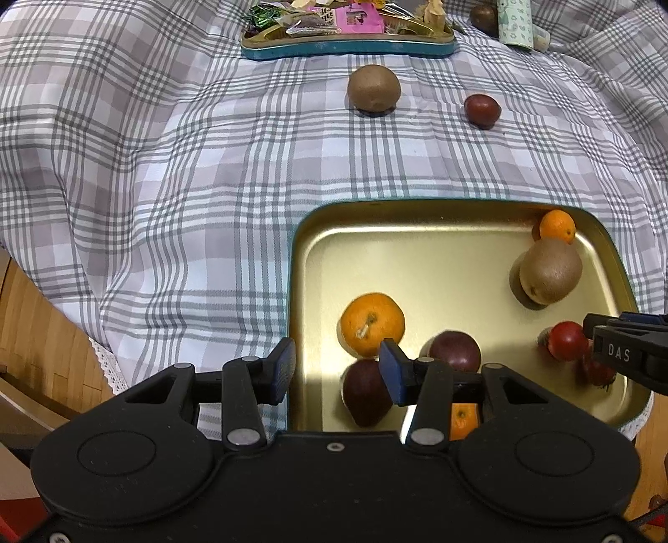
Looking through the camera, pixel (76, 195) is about 22.3 centimeters away.
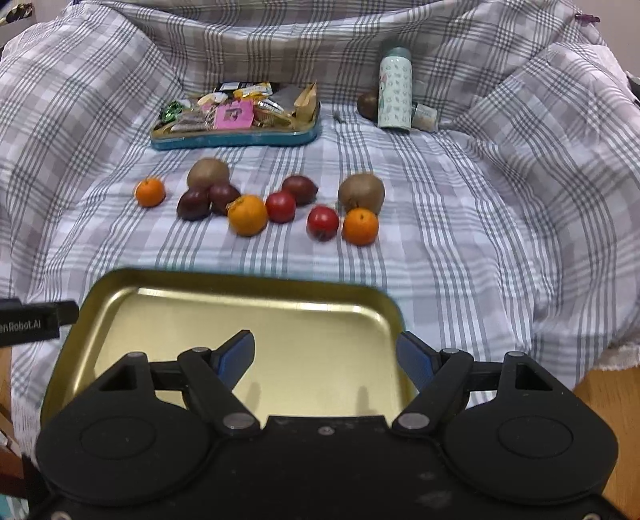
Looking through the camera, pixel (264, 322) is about 27.6 centimeters away.
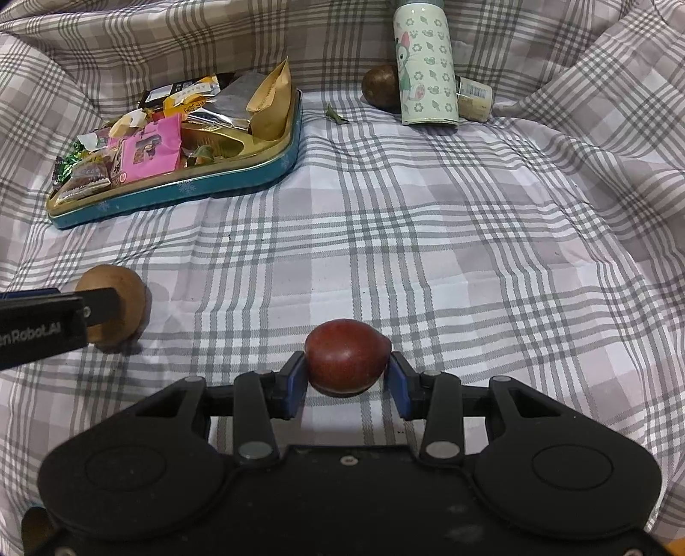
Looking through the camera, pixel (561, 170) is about 28.1 centimeters away.
